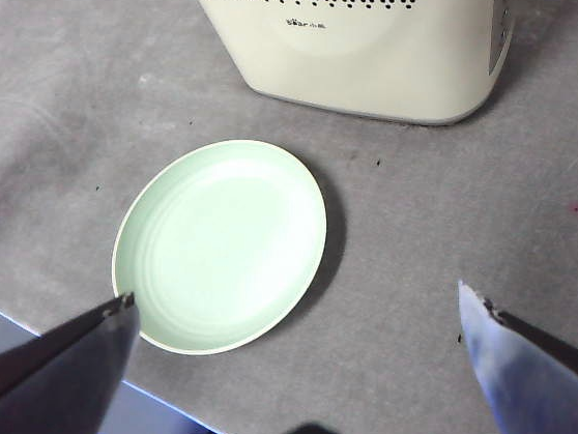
distance from camera to the spot at x=286, y=64 (mm)?
=> 399 mm
Pick the farther one: the spot at x=27, y=12 or the spot at x=12, y=358.
=> the spot at x=27, y=12
Depth comparison between the spot at x=37, y=262 and the spot at x=32, y=146: which is farther?
=> the spot at x=32, y=146
Roughly how far is the spot at x=286, y=64 from the spot at x=12, y=358 in the actual scene (mm)?
=> 350 mm
How far does the camera sit from the spot at x=560, y=373 (mm)?
=> 90 mm
Quick one: depth of the spot at x=485, y=266 (mm)?
=> 347 mm
How far is the spot at x=32, y=146 from the spot at x=560, y=373 (mm)?
=> 602 mm
